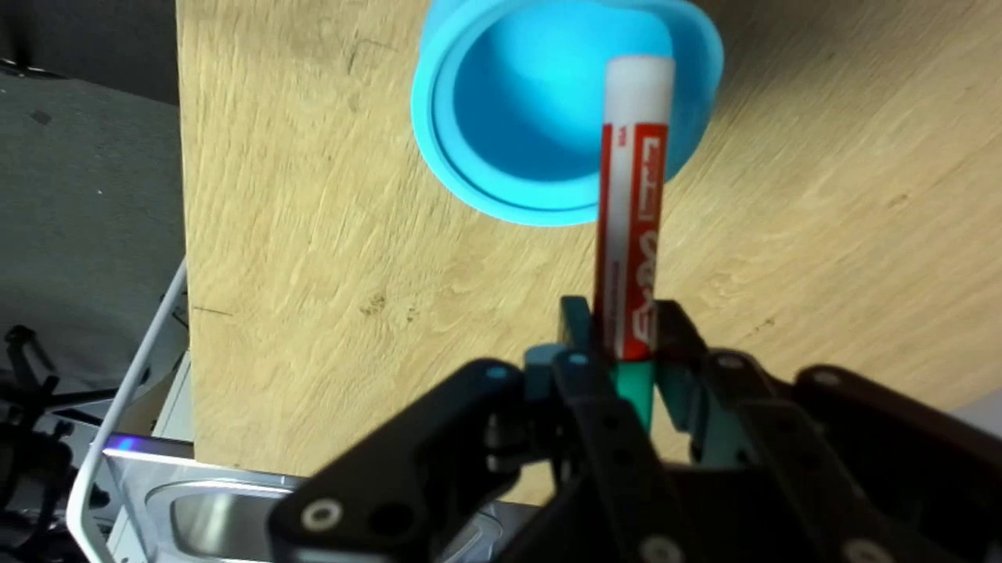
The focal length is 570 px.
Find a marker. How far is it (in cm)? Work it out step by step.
Location: (638, 75)
Edges: (622, 361), (641, 55)
Size in pixels = sqrt((641 - 622)**2 + (361 - 55)**2) = 307 px
True size ~ 7.5 cm
Depth = focal length * true size / size in pixels = 570 * 7.5 / 307 = 13.9 cm
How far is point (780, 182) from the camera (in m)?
0.310
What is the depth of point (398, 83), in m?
0.259
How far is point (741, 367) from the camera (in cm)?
12.5
